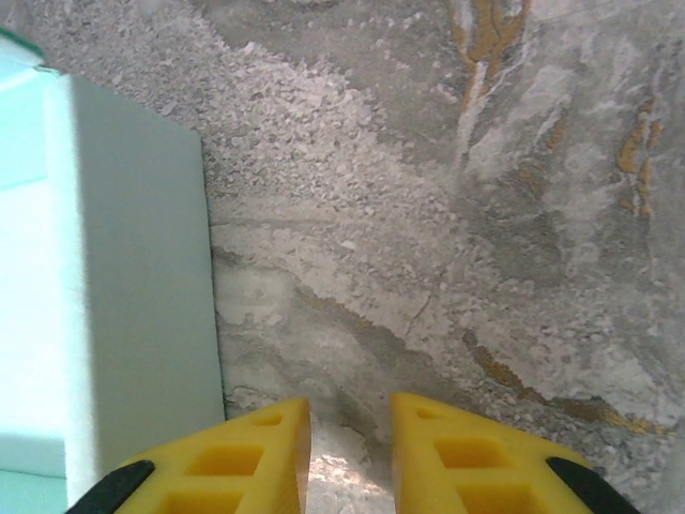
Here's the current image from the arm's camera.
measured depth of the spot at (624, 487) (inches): 3.1
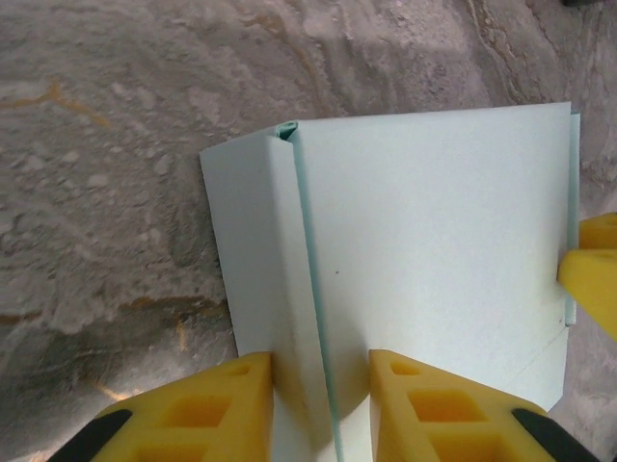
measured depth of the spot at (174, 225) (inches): 4.1
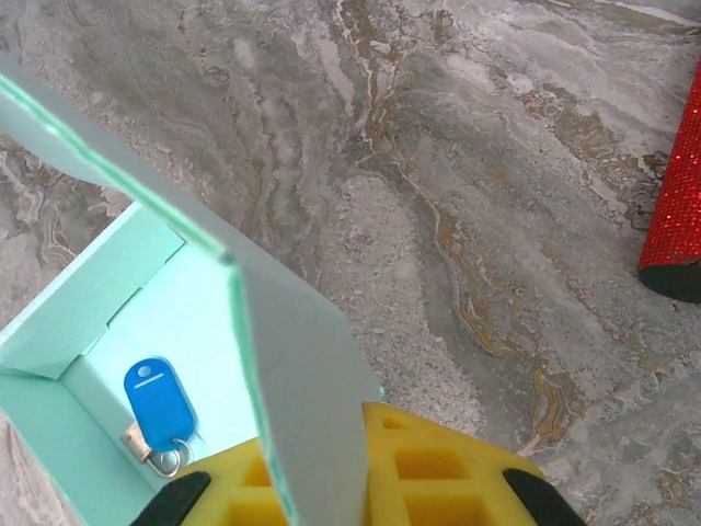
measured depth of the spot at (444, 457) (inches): 2.8
